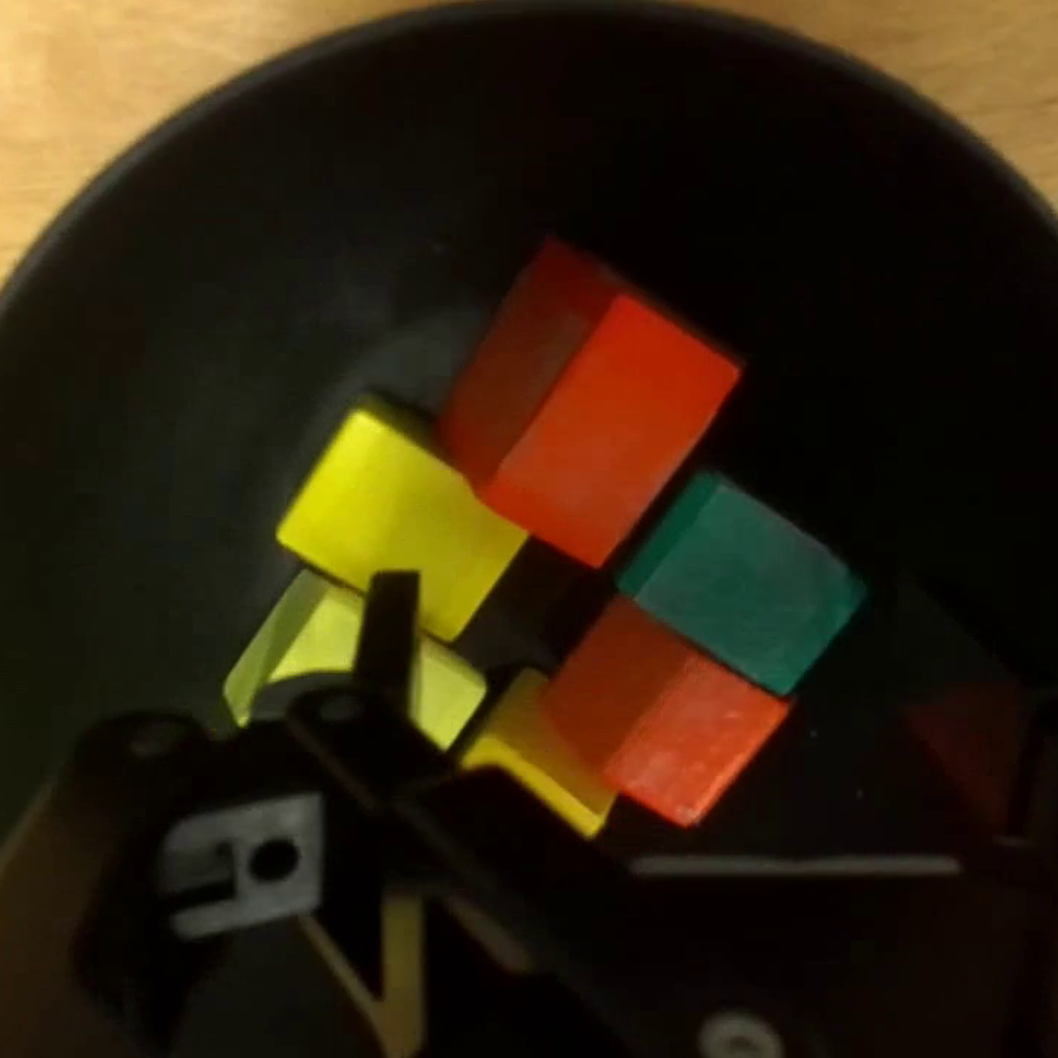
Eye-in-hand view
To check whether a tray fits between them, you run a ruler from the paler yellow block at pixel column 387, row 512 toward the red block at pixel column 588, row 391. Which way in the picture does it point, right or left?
Right.
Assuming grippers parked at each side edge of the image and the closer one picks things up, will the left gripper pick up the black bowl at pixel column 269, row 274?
Yes.
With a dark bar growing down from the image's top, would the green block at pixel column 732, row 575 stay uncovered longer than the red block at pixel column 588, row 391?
Yes.
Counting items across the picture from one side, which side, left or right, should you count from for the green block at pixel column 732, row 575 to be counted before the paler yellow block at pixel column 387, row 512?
Right.
